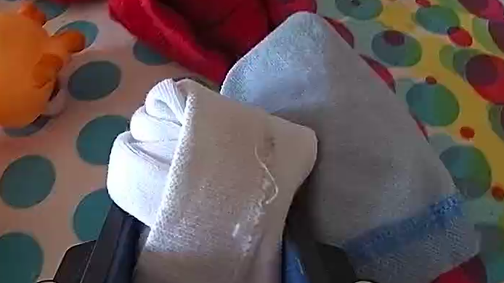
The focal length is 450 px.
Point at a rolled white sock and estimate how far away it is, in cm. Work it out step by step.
Location: (215, 183)
Edge pixels: (107, 172), (284, 218)
Apparent size = √((284 - 107)² + (218 - 172)²) = 183 px
Actual size ≈ 4.0 cm
Depth = focal length · actual size / apparent size = 450 · 4.0 / 183 = 9.8 cm
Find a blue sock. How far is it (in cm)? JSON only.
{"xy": [360, 132], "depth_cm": 11.5}
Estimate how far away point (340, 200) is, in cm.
10.4
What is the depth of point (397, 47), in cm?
19.1
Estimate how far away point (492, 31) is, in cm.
19.2
